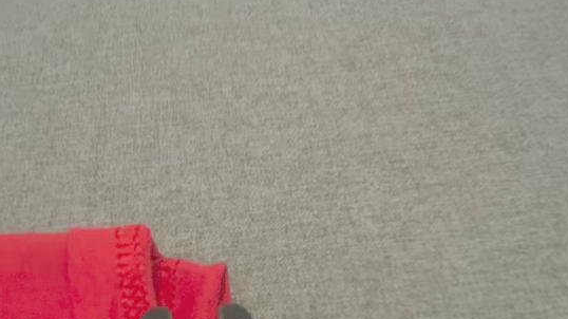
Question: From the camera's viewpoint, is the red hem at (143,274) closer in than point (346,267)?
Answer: yes

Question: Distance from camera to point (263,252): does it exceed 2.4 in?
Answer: yes

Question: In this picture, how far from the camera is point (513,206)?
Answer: Around 0.161 m.

